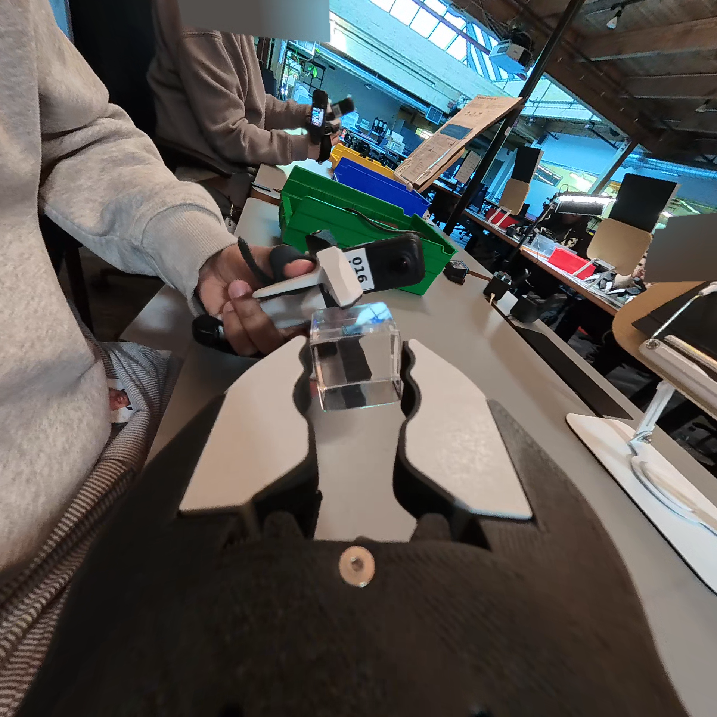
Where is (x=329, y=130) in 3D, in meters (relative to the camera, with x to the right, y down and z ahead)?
(-0.098, -0.771, 1.018)

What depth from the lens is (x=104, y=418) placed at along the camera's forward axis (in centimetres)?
23.6

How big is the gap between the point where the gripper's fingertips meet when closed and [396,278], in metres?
0.157

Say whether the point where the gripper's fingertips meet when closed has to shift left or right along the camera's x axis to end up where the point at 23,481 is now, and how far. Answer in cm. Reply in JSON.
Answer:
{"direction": "left", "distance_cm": 19.2}

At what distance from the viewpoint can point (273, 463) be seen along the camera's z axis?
7.2 centimetres

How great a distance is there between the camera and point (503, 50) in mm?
4561

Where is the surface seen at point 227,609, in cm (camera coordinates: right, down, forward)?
(-2.0, 3.8, 4.5)

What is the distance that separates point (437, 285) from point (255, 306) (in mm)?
545

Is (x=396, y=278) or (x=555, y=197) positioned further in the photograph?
(x=555, y=197)

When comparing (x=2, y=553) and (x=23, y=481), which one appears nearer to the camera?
(x=2, y=553)

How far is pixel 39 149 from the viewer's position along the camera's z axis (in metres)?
0.221

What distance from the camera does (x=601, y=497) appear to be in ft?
1.070

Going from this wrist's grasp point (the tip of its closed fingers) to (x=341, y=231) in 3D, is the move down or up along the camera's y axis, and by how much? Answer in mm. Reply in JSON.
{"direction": "up", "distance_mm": 190}

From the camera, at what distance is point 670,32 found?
3.813m

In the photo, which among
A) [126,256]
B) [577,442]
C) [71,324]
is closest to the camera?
[71,324]

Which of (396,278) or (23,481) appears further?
(396,278)

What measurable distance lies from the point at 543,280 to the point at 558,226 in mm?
1018

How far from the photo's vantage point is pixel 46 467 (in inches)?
7.29

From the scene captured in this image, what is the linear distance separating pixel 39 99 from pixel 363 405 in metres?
0.347

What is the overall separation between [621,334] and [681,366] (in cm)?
8.0

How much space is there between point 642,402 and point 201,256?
2300mm

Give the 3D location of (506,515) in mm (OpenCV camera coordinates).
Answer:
(31, 33, 63)

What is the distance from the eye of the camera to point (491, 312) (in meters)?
0.688

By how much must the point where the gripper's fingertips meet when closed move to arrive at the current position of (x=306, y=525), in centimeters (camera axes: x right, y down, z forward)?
(-3.3, 11.3, 4.6)

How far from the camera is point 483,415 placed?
0.088 meters

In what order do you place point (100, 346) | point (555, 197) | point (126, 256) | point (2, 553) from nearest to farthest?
point (2, 553), point (126, 256), point (100, 346), point (555, 197)

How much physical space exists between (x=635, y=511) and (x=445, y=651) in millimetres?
429
